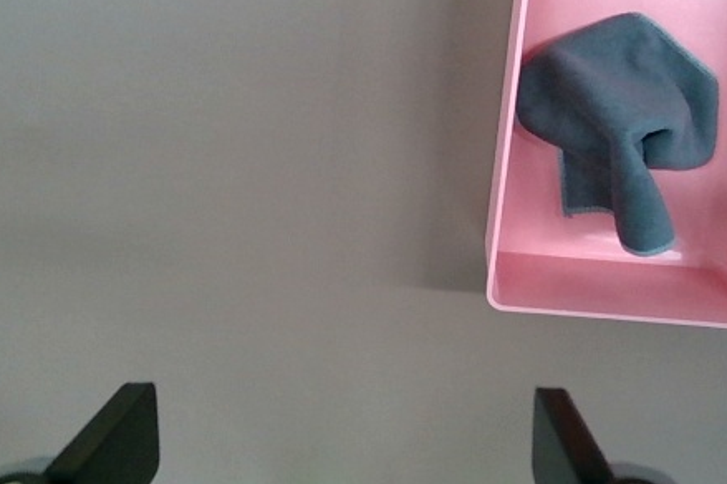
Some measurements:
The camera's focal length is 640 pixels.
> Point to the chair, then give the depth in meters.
not in frame
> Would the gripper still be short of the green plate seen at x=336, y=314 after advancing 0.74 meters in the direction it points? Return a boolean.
no green plate visible
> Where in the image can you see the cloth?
x=621, y=123
